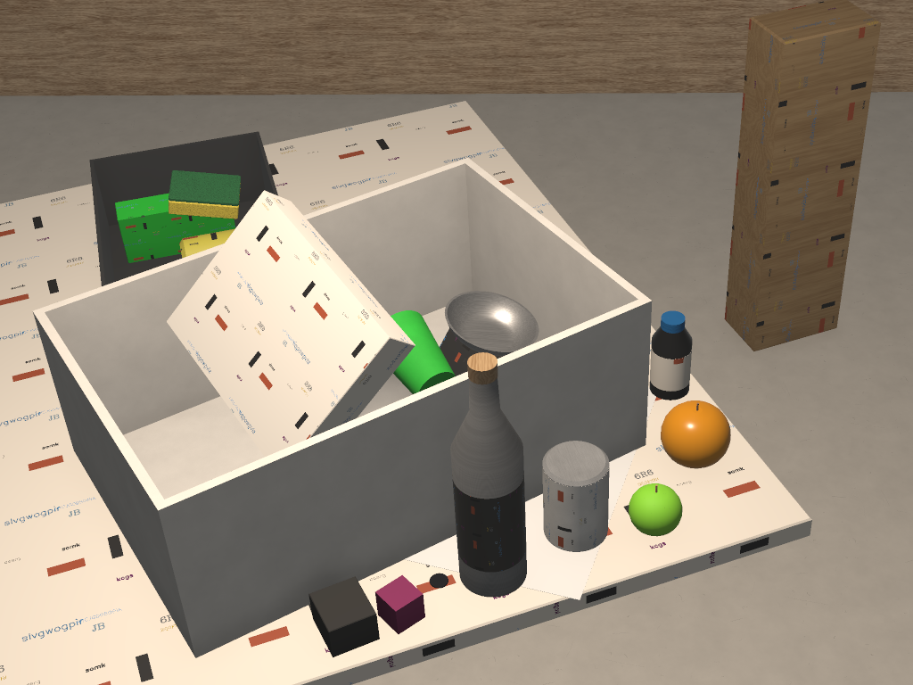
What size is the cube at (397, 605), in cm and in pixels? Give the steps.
Real span ≈ 5.3 cm
Opposite edges: (380, 617), (420, 591)
Span in the image = √((420 - 380)² + (617 - 591)²) = 48 px
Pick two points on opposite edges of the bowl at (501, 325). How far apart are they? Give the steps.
Real span ≈ 11.6 cm
Opposite edges: (445, 313), (538, 333)
Span in the image = √((538 - 445)² + (333 - 313)²) = 95 px
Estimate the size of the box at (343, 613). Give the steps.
Real span ≈ 7.1 cm
Opposite edges: (332, 585), (357, 647)
Span in the image = √((357 - 332)² + (647 - 585)²) = 67 px
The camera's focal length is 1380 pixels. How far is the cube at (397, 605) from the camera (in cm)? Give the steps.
Distance = focal length · real span / span in the image = 1380 · 5.3 / 48 = 152.4 cm
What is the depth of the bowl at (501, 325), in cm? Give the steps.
Distance = focal length · real span / span in the image = 1380 · 11.6 / 95 = 168.5 cm
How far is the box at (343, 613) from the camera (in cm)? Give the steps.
Distance = focal length · real span / span in the image = 1380 · 7.1 / 67 = 146.2 cm
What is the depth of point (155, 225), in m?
2.040
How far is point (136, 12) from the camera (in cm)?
395.4
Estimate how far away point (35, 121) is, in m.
4.019
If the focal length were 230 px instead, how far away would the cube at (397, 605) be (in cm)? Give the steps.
Distance = focal length · real span / span in the image = 230 · 5.3 / 48 = 25.4 cm
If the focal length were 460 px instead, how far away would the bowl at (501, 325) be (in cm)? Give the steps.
Distance = focal length · real span / span in the image = 460 · 11.6 / 95 = 56.2 cm
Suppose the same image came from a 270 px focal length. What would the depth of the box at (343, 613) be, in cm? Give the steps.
Distance = focal length · real span / span in the image = 270 · 7.1 / 67 = 28.6 cm
